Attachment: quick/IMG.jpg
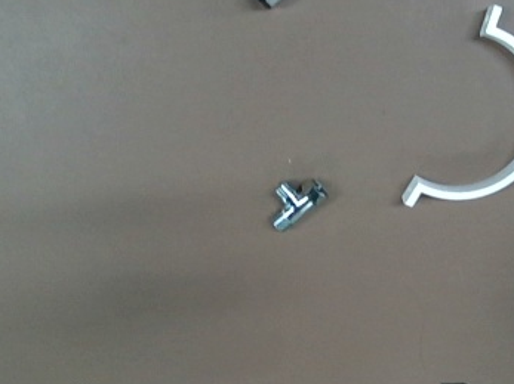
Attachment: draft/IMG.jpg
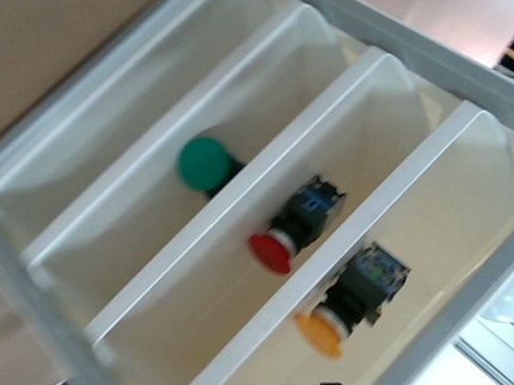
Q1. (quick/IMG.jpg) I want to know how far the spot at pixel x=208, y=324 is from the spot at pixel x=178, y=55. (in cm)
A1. 27.0

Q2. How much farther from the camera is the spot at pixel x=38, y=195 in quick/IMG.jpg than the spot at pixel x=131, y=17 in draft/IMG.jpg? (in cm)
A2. 24.8

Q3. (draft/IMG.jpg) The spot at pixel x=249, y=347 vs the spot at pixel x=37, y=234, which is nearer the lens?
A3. spot at pixel x=249, y=347

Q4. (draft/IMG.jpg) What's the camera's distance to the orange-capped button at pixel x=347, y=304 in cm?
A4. 31.9

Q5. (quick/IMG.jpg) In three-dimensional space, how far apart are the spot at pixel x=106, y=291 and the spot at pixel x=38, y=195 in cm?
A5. 11.7

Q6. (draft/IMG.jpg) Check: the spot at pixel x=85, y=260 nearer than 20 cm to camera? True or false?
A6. false

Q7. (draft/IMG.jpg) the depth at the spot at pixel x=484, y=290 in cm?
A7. 23.3

